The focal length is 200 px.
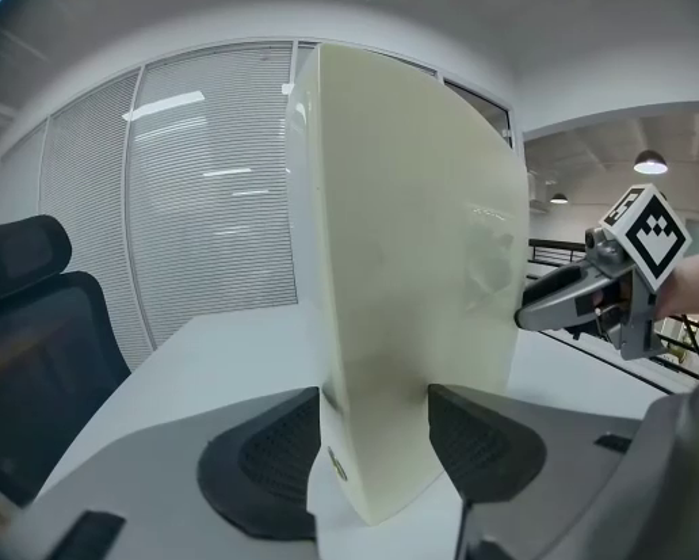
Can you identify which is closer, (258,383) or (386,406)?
(386,406)

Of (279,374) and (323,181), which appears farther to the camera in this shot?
(279,374)

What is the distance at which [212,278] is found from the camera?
111.1 cm

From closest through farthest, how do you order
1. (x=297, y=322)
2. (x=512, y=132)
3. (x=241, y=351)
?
(x=241, y=351)
(x=297, y=322)
(x=512, y=132)

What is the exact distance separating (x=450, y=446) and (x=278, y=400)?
0.240 feet

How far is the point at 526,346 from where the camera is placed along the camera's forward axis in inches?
13.49

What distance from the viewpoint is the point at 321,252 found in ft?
0.22

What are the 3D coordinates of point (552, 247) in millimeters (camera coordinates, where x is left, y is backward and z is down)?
(-1962, -1433, -348)

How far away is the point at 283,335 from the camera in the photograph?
53.5 centimetres

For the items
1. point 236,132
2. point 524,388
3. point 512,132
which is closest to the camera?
point 524,388

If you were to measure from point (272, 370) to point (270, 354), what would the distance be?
2.70 inches

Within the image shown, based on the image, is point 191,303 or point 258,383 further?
point 191,303

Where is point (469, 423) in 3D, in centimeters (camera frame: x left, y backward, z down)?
(-4.1, -5.5, 5.1)

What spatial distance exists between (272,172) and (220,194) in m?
0.32

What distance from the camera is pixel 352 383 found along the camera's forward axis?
0.08 meters

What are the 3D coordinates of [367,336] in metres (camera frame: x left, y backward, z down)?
(-0.007, -0.077, 0.022)

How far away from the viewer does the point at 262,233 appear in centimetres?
114.6

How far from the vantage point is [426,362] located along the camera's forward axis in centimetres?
9.4

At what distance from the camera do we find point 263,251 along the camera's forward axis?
1.17 metres

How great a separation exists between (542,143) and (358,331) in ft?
10.41

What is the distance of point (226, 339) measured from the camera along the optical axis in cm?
51.8

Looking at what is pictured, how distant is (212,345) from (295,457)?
1.822ft

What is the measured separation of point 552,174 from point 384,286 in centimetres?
368.7
